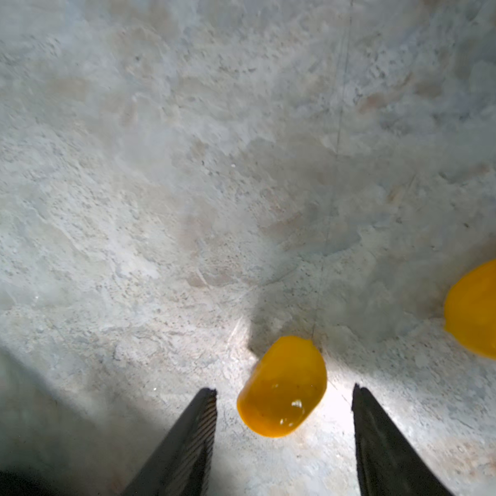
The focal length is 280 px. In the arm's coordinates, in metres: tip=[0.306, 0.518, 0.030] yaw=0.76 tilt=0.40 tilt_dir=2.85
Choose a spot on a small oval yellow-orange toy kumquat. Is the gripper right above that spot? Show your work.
Small oval yellow-orange toy kumquat: pixel (282, 391)
Spot straight below the gripper: (278, 404)
Gap right in the image ≈ 0.001 m
Gap up in the image ≈ 0.004 m
Image right, in the arm's axes = (cos(yaw), sin(yaw)) = (cos(0.76), sin(0.76)) = (0.725, 0.689)
Image up, in the arm's axes = (-sin(yaw), cos(yaw)) = (-0.689, 0.725)
Move = gap right × image right + gap up × image up = 0.001 × (0.725, 0.689) + 0.004 × (-0.689, 0.725) = (-0.002, 0.004) m
New position = tip + move = (0.306, 0.518) + (-0.002, 0.004) = (0.304, 0.522) m
Distance to move = √((-0.002)² + 0.004²) = 0.004 m
Lined up (within 0.02 m)? 0.004 < 0.02, so yes
